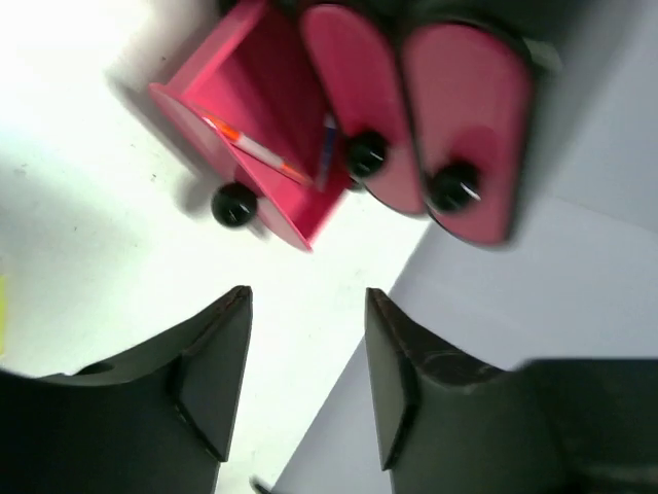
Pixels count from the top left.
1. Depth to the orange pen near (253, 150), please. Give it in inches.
approx. 11.3 inches
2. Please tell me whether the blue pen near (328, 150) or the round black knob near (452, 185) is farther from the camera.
the blue pen
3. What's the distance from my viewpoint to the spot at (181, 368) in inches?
approx. 3.1 inches
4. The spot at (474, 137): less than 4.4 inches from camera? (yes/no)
no
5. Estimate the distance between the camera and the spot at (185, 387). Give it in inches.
approx. 3.1 inches
